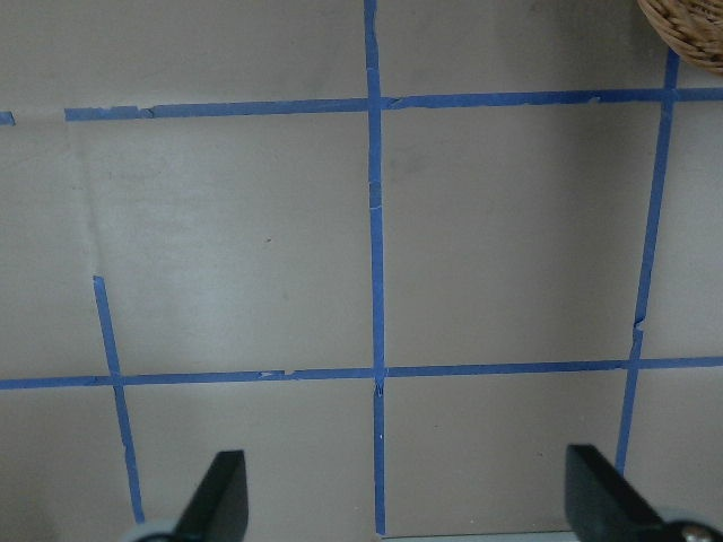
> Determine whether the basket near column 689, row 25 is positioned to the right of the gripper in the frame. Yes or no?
Yes
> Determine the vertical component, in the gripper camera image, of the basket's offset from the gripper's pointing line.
Up: 0.196 meters
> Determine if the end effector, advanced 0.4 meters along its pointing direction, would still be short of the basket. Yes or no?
No
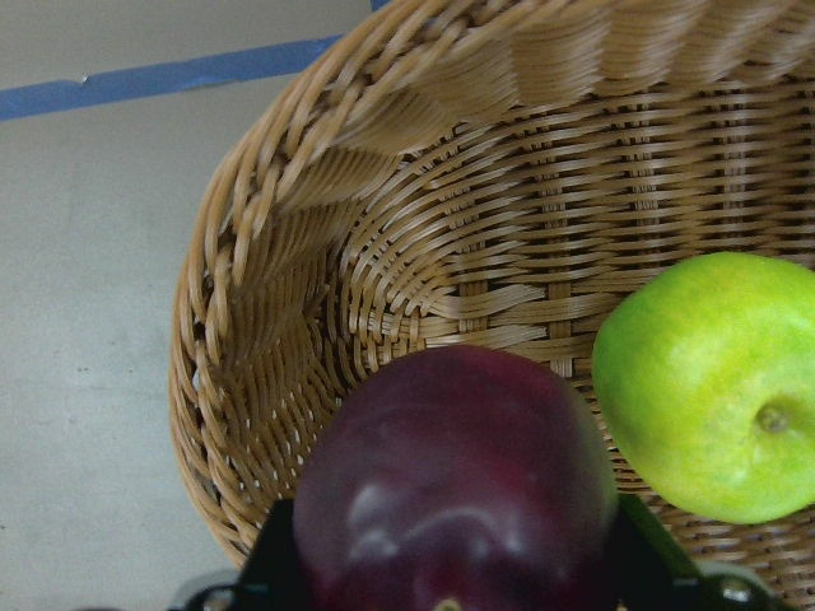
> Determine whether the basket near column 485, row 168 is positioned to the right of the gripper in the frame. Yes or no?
Yes
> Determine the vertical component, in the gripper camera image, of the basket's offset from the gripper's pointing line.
Up: 0.100 meters
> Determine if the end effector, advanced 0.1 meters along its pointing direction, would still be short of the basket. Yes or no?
No
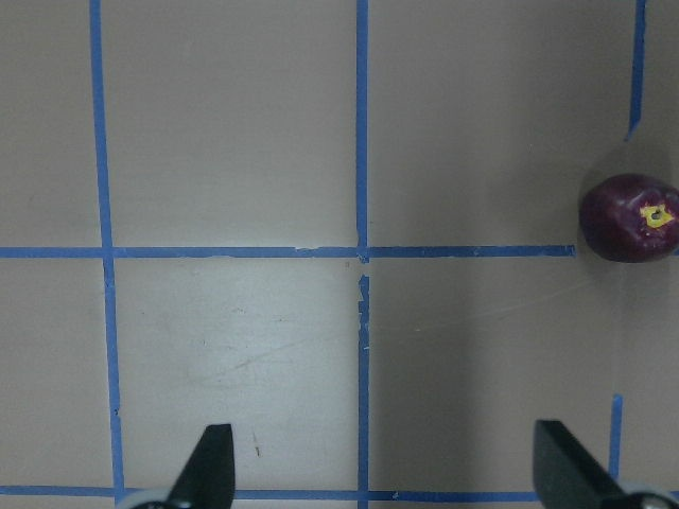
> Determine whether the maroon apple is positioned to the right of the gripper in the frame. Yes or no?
Yes
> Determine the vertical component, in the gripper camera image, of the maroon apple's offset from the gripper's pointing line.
Up: 0.067 meters
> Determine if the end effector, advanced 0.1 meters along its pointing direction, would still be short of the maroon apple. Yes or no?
Yes
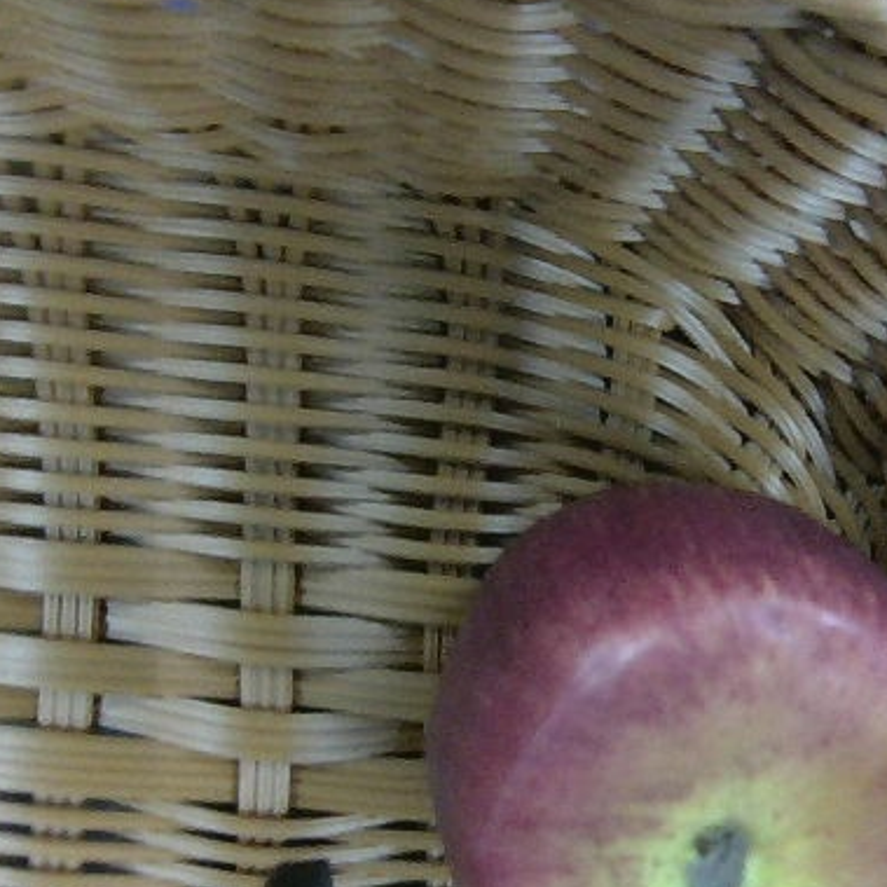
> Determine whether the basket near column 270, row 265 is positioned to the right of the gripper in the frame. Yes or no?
No
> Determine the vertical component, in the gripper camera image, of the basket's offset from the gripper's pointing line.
Up: 0.092 meters
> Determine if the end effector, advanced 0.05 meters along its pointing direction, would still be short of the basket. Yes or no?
No
